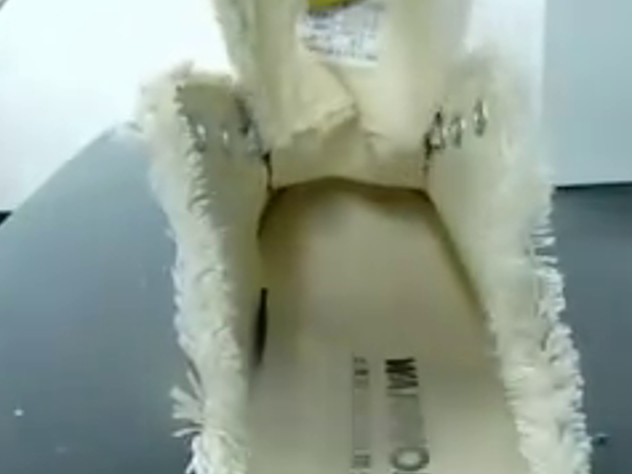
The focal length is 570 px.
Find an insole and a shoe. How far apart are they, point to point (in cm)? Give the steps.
Insole: at (382, 451), depth ~ 12.2 cm
Shoe: at (382, 398), depth ~ 13.0 cm
Gap across the image ~ 1.1 cm
Depth gap = 13.0 - 12.2 = 0.8 cm
Straight-line distance = sqrt(gap across the image**2 + depth gap**2) = sqrt(1.1**2 + 0.8**2) = 1.4 cm
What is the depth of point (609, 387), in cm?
17.4
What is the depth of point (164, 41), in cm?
126.1
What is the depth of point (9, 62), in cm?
116.6
